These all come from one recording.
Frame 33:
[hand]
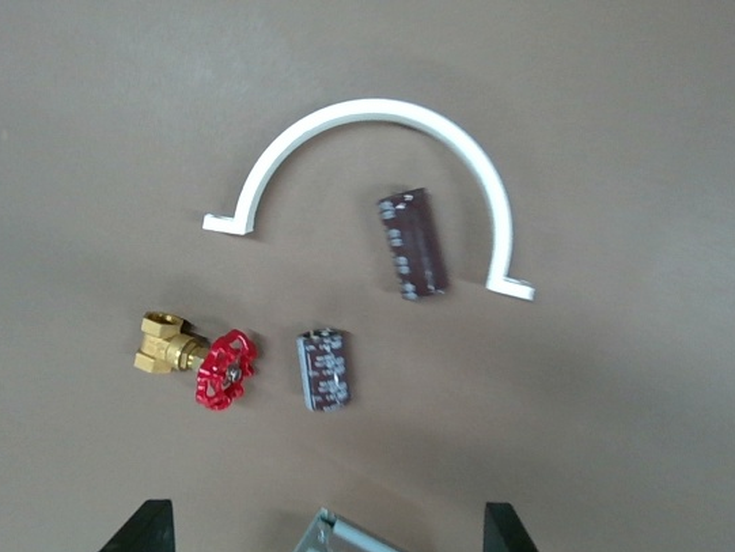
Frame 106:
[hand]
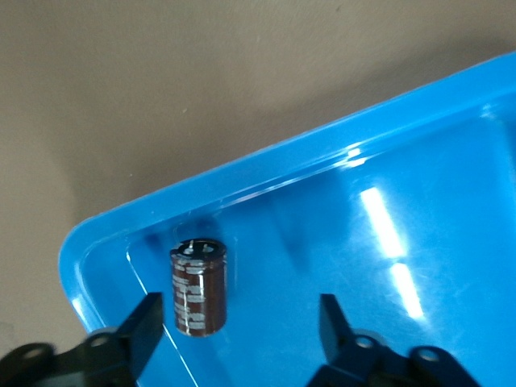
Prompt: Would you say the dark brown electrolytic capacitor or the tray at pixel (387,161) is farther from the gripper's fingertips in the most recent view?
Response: The tray

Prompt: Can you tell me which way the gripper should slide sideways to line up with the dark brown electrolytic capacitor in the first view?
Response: Right

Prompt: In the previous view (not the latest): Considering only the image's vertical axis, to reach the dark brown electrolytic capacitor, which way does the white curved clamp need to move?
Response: Down

